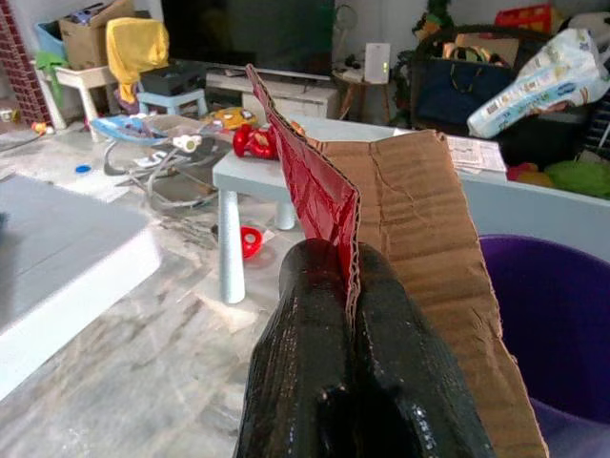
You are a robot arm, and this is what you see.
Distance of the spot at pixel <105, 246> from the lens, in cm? 30.7 centimetres
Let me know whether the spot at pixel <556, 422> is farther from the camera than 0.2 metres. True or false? True
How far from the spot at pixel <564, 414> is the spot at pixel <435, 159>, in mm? 310 millimetres
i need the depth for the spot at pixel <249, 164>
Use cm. 100.8 centimetres
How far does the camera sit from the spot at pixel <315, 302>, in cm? 6.7 centimetres
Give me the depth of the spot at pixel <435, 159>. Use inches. 5.8 inches
